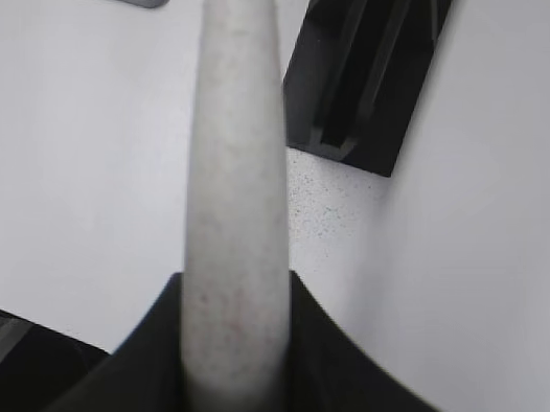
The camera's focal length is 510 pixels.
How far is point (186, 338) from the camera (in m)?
0.091
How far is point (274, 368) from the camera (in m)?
0.089
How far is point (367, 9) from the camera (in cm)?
18.4
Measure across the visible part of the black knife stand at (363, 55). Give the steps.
True size ~ 7.8 cm
Endpoints: (299, 33), (424, 77)
Apparent size = sqrt((424 - 299)**2 + (77 - 33)**2) = 133 px
